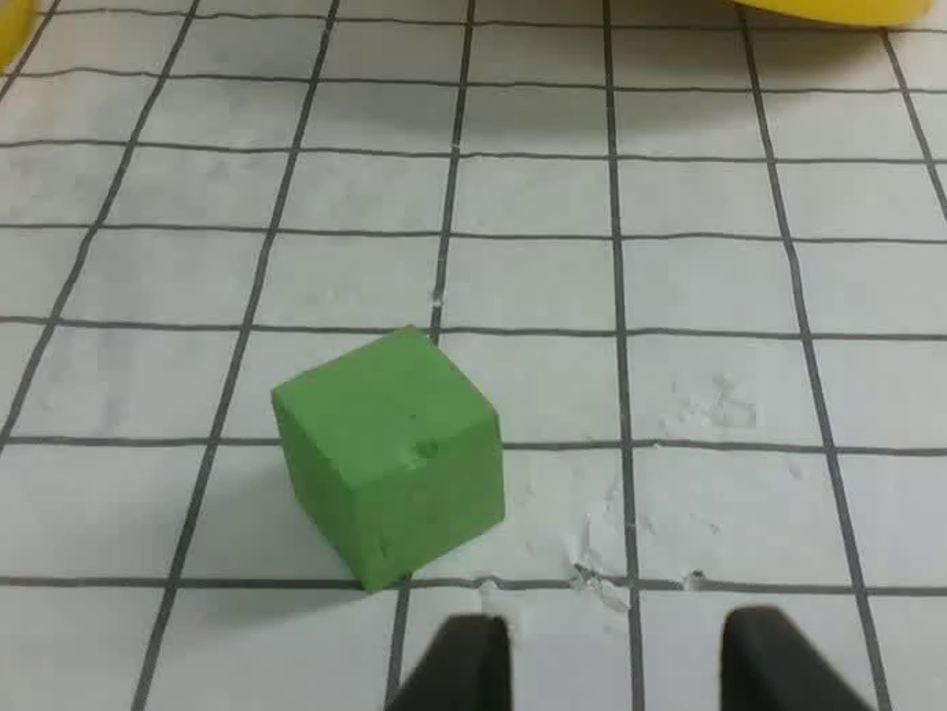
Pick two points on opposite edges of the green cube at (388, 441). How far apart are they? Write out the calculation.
Physical span: about 4.8 cm
Edge pixels: (340, 355), (450, 550)
Span in the image = sqrt((450 - 340)^2 + (550 - 355)^2) = 224 px
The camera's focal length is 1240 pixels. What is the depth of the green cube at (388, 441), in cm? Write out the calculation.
Distance = focal length * physical span / span in the image = 1240 * 4.8 / 224 = 26.6 cm
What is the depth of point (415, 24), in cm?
44.1
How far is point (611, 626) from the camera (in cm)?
26.0
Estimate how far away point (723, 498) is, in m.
0.28
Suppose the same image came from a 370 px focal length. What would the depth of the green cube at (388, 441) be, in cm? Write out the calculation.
Distance = focal length * physical span / span in the image = 370 * 4.8 / 224 = 7.9 cm
